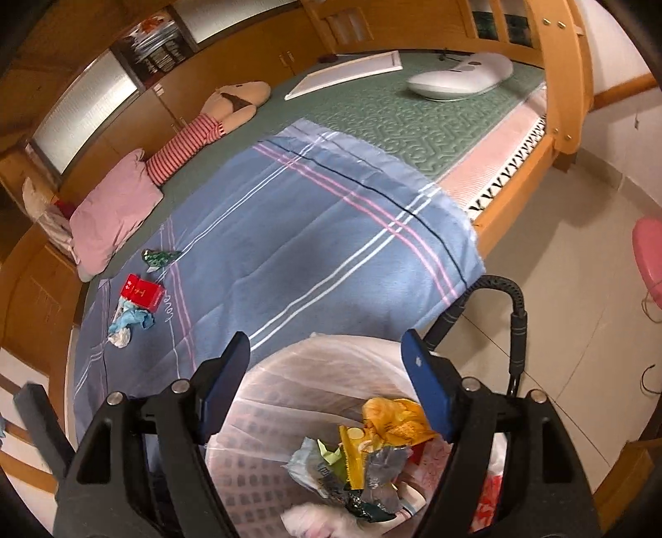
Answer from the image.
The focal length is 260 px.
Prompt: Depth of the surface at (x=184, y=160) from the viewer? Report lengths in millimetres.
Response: 963 millimetres.

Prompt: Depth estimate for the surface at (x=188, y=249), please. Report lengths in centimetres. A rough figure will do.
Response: 49 centimetres.

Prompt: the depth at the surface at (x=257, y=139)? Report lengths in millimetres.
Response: 721 millimetres.

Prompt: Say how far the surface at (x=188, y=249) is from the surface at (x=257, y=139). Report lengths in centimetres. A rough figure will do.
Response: 45 centimetres.

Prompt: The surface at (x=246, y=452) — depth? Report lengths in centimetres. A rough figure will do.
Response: 22 centimetres.

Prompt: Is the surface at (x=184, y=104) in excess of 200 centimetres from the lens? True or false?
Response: False.

